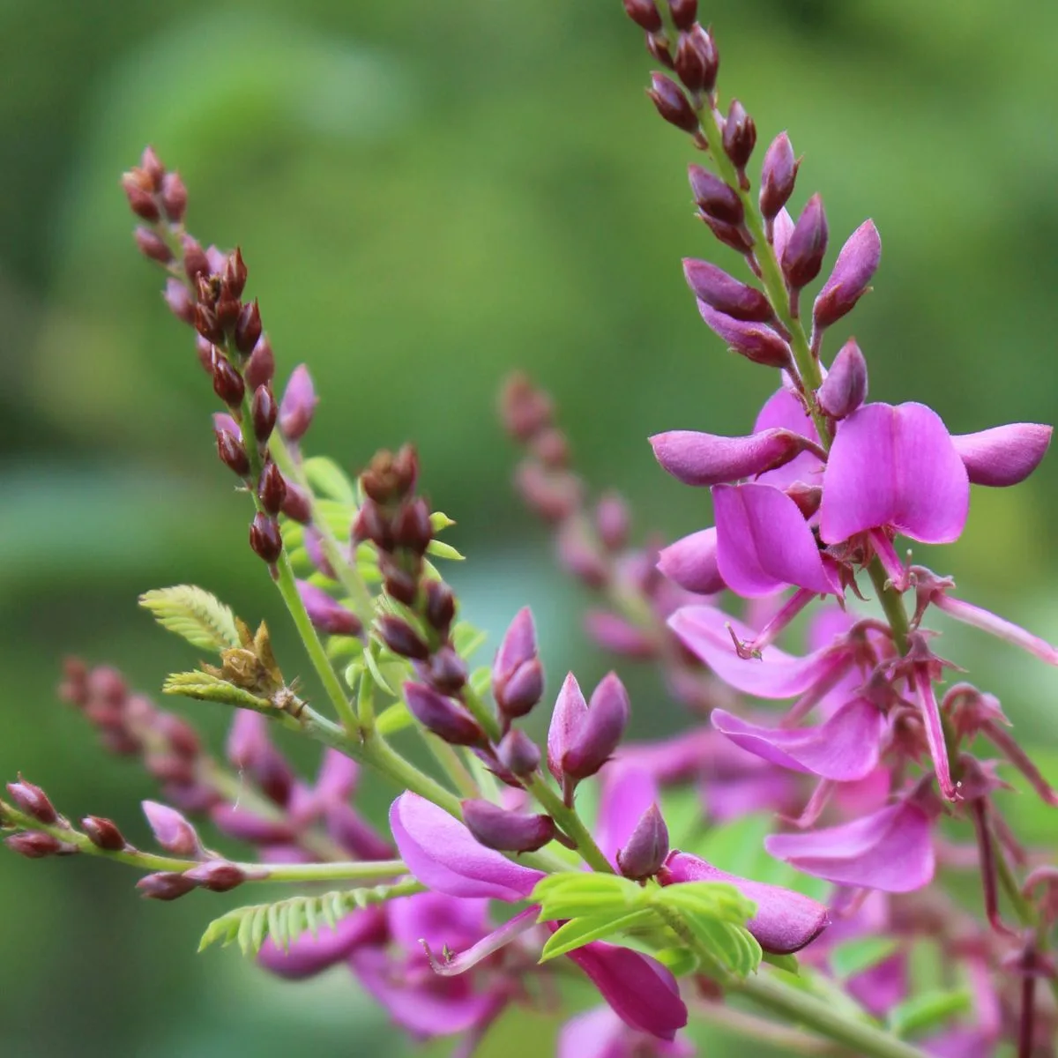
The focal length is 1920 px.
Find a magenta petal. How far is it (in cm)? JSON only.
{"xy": [815, 742], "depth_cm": 14.8}
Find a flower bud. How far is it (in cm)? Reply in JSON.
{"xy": [848, 275], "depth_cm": 14.2}
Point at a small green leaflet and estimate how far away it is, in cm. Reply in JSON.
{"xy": [192, 615], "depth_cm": 14.7}
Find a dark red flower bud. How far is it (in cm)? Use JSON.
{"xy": [806, 244], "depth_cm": 14.1}
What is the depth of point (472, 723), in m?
0.127
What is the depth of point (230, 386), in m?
0.138
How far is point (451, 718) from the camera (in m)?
0.127
